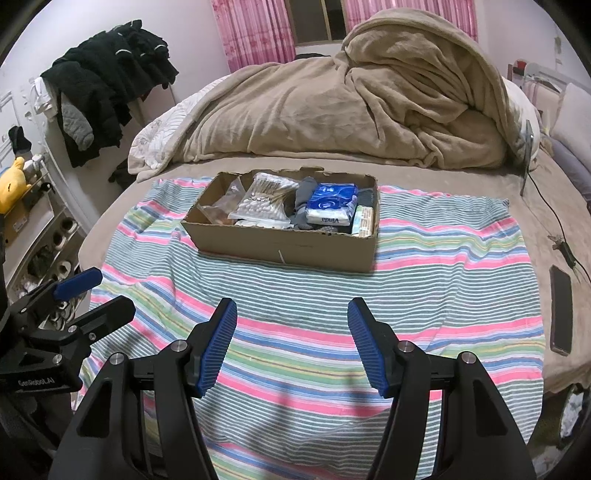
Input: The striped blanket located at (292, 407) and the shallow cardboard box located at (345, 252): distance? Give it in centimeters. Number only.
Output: 17.8
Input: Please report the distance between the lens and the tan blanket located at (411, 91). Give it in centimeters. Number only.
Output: 36.7
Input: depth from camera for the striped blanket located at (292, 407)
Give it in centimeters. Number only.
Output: 19.0
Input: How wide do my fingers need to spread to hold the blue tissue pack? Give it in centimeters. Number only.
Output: 6.1
